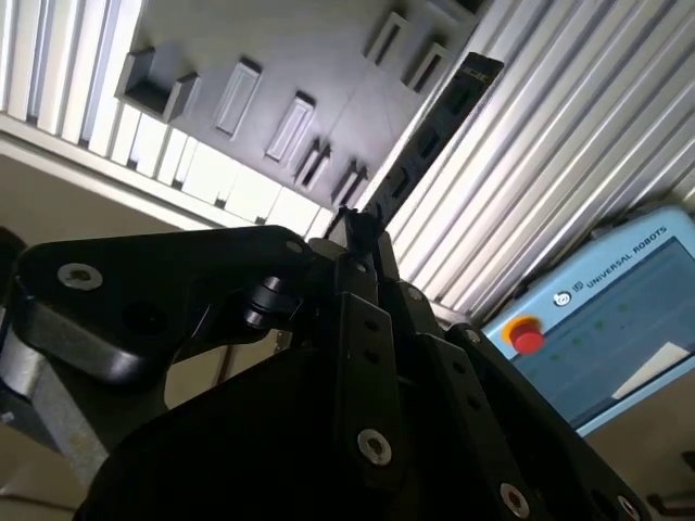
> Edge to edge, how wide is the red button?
1.1in
